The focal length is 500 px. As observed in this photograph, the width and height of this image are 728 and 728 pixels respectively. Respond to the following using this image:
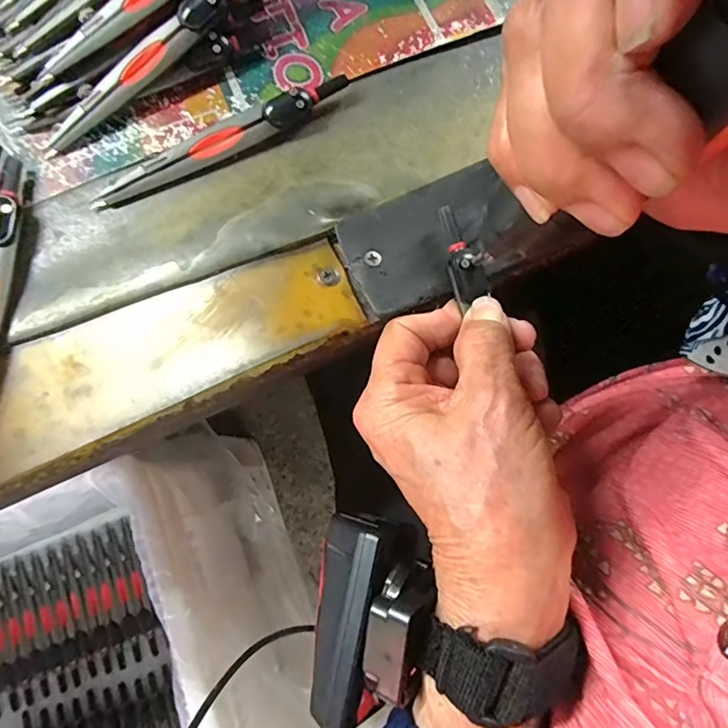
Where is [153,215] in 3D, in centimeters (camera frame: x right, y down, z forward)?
(-9.8, -6.9, 23.1)

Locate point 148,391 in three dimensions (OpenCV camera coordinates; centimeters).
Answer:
(-9.2, 1.2, 21.4)

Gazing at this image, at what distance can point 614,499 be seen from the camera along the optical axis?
0.23 metres

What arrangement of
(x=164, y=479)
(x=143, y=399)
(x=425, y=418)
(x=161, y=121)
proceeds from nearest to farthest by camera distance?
(x=425, y=418), (x=143, y=399), (x=161, y=121), (x=164, y=479)

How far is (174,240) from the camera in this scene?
22.8cm

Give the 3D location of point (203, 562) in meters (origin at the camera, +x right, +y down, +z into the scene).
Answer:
(-0.130, 0.161, 0.409)

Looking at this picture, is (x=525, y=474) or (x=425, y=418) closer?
(x=525, y=474)

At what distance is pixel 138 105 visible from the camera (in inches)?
9.57

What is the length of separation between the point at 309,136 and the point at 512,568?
20.6cm

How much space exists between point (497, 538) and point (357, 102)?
8.25 inches

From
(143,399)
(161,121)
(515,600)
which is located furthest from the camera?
(161,121)

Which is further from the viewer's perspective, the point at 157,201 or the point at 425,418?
the point at 157,201

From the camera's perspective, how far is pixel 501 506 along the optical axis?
15.5 cm

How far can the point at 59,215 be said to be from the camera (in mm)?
234

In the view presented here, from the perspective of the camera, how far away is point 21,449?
0.21 metres

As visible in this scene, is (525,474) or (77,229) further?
(77,229)

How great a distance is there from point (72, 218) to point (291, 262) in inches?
4.17

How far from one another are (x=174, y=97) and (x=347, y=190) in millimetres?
100

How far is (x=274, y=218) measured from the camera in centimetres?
22.8

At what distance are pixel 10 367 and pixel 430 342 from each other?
0.599 ft

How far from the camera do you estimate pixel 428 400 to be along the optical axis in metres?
0.19

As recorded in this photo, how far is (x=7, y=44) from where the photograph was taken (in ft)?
0.78

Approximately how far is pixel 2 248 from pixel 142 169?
0.230ft
